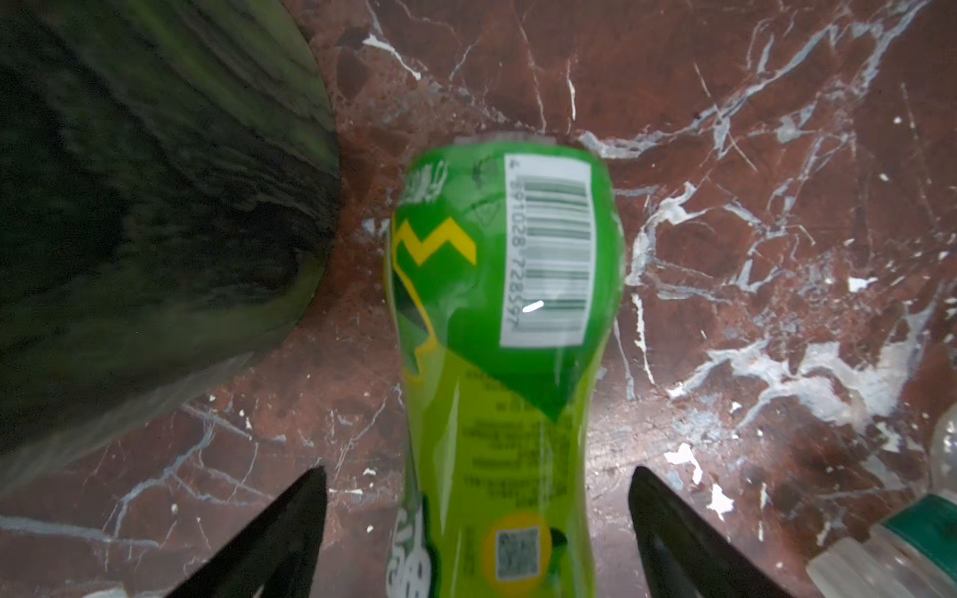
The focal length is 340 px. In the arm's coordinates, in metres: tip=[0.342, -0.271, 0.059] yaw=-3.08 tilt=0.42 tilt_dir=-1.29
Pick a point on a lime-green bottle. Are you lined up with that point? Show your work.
Lime-green bottle: pixel (506, 252)
Spot straight below the gripper: (474, 491)
Offset right in the image ≈ 0.009 m
Offset up in the image ≈ 0.061 m
Image right, in the arm's axes = (cos(yaw), sin(yaw)) = (cos(-3.08), sin(-3.08)) = (-0.998, -0.062)
Image up, in the arm's axes = (-sin(yaw), cos(yaw)) = (0.062, -0.998)
Move = offset right * image right + offset up * image up = 0.009 * (-0.998, -0.062) + 0.061 * (0.062, -0.998) = (-0.005, -0.061) m
New position = tip + move = (0.342, -0.271) + (-0.005, -0.061) = (0.337, -0.332) m
Length of the move = sqrt((-0.005)^2 + (-0.061)^2) = 0.061 m
Lined up (within 0.02 m)? 0.061 >= 0.02, so no
